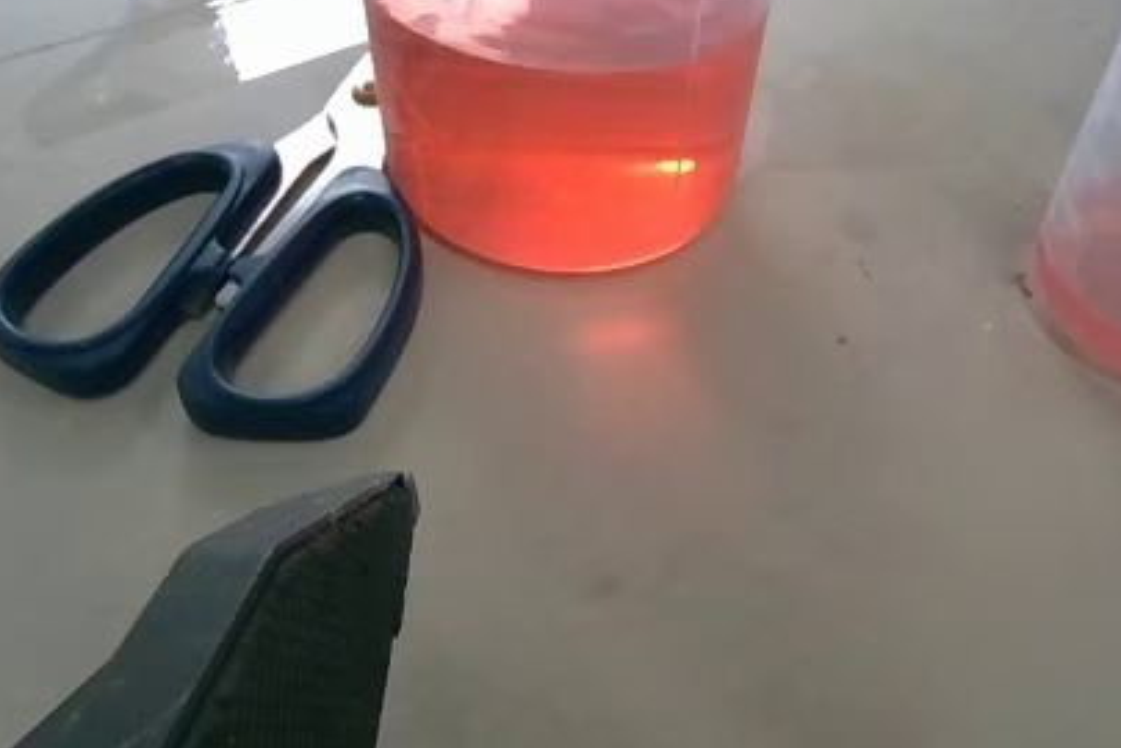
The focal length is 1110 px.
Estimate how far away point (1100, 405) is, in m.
0.23
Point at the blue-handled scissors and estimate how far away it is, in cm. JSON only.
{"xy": [267, 234], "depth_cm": 22.7}
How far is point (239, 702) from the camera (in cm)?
6.5
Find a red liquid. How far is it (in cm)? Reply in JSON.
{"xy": [635, 62], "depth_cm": 20.0}
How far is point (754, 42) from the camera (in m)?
0.22
